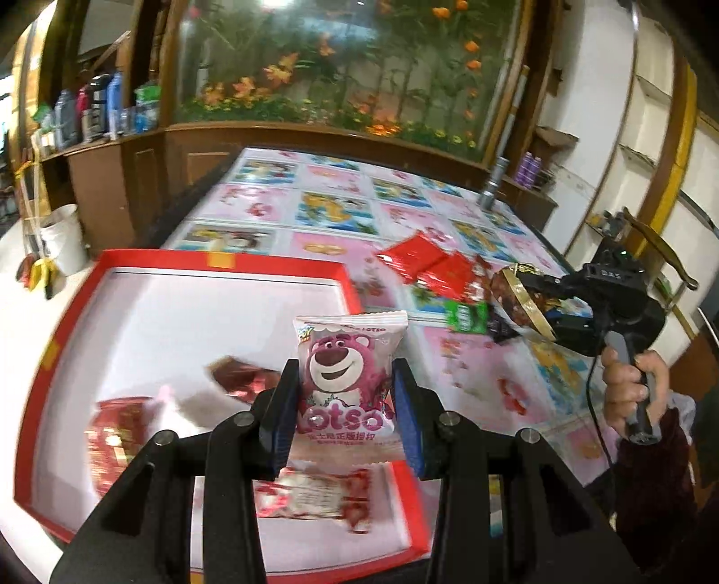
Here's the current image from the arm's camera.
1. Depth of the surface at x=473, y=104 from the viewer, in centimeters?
119.8
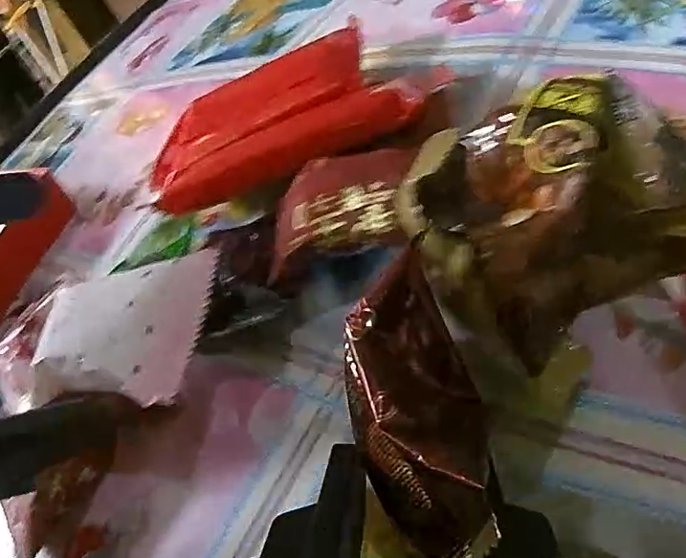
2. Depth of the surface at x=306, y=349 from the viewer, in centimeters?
17.1
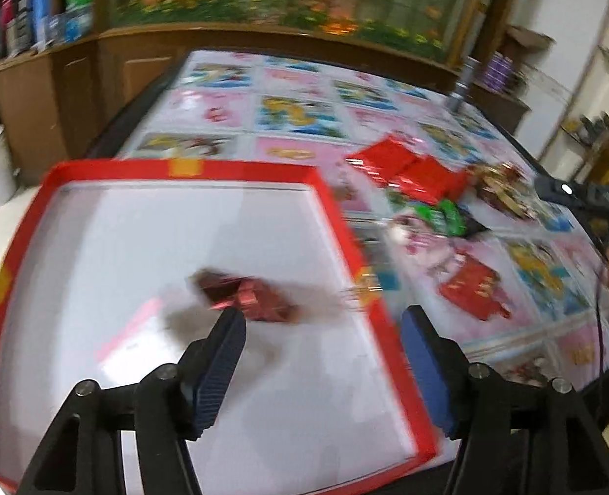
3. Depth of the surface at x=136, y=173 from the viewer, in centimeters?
24.1
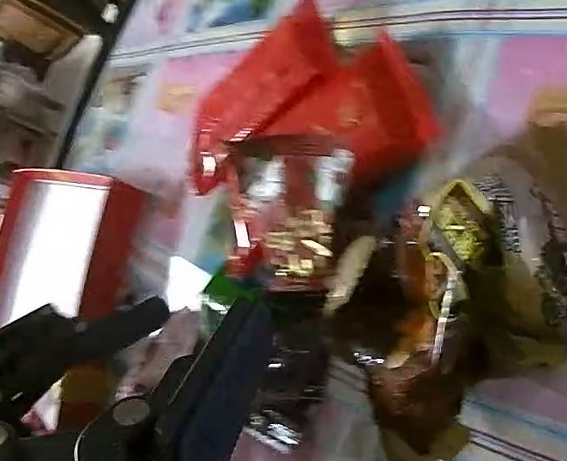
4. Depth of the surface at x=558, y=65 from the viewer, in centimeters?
15.7
